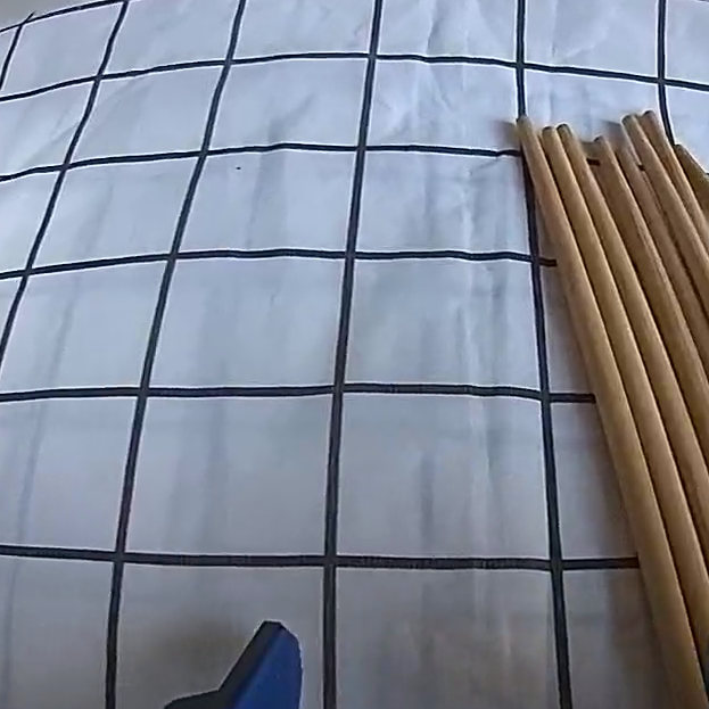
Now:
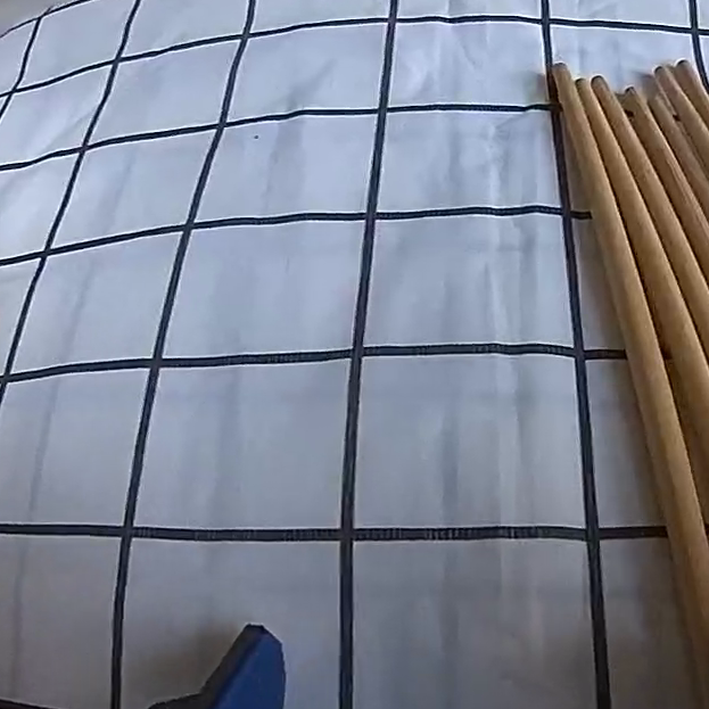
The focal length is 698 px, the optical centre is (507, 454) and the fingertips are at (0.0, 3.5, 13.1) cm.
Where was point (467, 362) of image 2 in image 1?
[442, 401]
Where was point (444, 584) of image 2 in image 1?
[421, 609]
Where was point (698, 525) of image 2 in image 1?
[665, 552]
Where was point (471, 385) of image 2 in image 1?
[446, 423]
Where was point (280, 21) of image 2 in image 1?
[263, 49]
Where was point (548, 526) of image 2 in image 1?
[517, 557]
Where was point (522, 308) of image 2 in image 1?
[494, 351]
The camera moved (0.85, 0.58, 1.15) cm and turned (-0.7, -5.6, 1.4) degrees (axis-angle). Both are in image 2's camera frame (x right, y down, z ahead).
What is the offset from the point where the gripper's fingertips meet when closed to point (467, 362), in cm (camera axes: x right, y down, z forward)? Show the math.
Match in image 1: (442, 401)
Lens distortion: small
Without the rotation = (442, 401) rotated by (0.7, 5.6, -1.4) degrees = (509, 393)
Parallax in x = 509 - 467 = 42 px
Pixels from centre = 509 - 507 = 2 px
Depth = (focal length * move right - pixels from centre * move ahead) / parallax = (698 * 0.85 - 2 * 1.15) / 42 = (593.3 - 2.3) / 42 = 591 / 42 = 14.1 cm
Right of the camera = (x - centre x) * depth / focal length = (467 - 507) * 14.1 / 698 = -0.8 cm
Down from the camera = (y - centre y) * depth / focal length = (362 - 454) * 14.1 / 698 = -1.9 cm
Offset = (right, down, depth) - fingertips = (-0.8, -1.9, 14.1) - (0.0, 3.5, 13.1) = (-0.8, -5.4, 1.0) cm
Would the fingertips close on that exact spot? no
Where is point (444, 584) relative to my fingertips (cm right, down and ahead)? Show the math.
Match in image 1: (421, 609)
Lens distortion: small
Without the rotation = (421, 609) rotated by (0.7, 5.6, -1.4) degrees = (493, 600)
Parallax in x = 493 - 444 = 49 px
Pixels from centre = 493 - 507 = -14 px
Depth = (focal length * move right - pixels from centre * move ahead) / parallax = (698 * 0.85 - (-14) * 1.15) / 49 = (593.3 - (-16.1)) / 49 = 609.4 / 49 = 12.4 cm
Right of the camera = (x - centre x) * depth / focal length = (444 - 507) * 12.4 / 698 = -1.1 cm
Down from the camera = (y - centre y) * depth / focal length = (584 - 454) * 12.4 / 698 = 2.3 cm
Offset = (right, down, depth) - fingertips = (-1.1, 2.3, 12.4) - (0.0, 3.5, 13.1) = (-1.1, -1.2, -0.7) cm
Would the fingertips close on that exact spot? maybe
